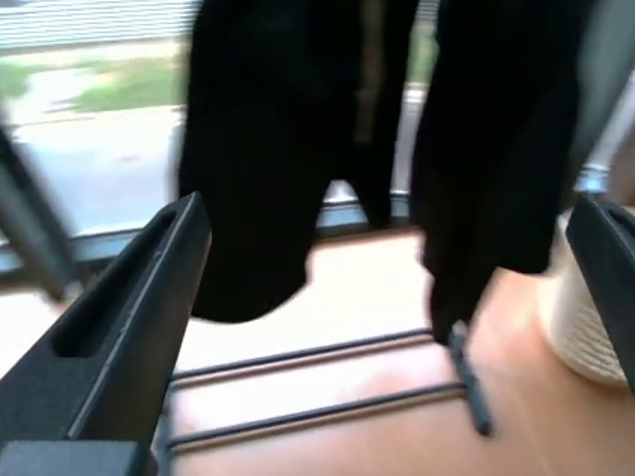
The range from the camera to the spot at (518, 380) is 1.27m.
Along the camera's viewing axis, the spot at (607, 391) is 1.23m out.
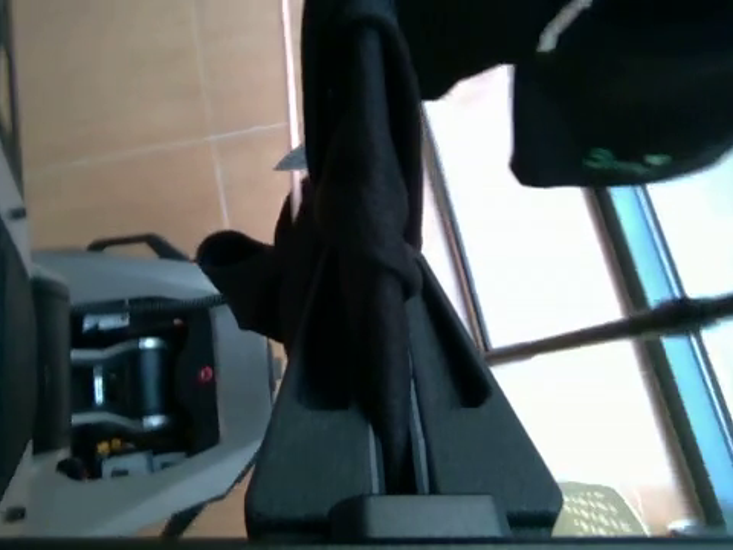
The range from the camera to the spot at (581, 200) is 1.29m.
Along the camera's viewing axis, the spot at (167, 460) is 0.90m out.
